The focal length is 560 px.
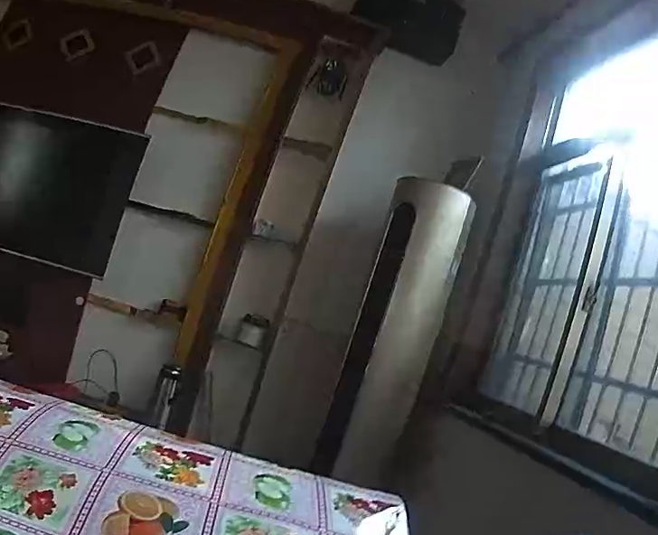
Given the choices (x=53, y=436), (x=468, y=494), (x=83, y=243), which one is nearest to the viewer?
(x=53, y=436)

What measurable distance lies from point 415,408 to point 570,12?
1928 millimetres

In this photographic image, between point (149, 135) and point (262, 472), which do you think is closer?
point (262, 472)

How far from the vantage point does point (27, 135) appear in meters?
2.31

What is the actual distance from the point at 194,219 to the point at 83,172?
0.57 metres

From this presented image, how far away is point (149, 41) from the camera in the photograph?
8.345 feet

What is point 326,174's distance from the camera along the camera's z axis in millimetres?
2516

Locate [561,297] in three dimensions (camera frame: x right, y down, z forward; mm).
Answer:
(922, 92, 2086)

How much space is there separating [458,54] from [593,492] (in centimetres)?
226.4

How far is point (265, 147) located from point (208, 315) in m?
0.81

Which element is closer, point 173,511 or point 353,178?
point 173,511

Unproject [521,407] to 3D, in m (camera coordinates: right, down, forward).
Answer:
(0.747, 0.517, 2.009)

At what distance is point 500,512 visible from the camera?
1.48 m

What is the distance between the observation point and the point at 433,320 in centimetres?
224.4

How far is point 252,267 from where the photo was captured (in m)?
2.48

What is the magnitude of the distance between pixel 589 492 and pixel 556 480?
15.6cm

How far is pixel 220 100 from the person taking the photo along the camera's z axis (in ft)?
8.48

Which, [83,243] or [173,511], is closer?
[173,511]

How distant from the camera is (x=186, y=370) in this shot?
7.836 ft

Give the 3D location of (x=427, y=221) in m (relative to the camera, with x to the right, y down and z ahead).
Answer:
(0.392, -0.191, 2.237)

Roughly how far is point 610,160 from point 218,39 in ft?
6.18

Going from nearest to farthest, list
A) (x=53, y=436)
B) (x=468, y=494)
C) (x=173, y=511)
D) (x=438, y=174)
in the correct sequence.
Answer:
(x=173, y=511) → (x=53, y=436) → (x=468, y=494) → (x=438, y=174)

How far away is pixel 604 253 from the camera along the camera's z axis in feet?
5.75
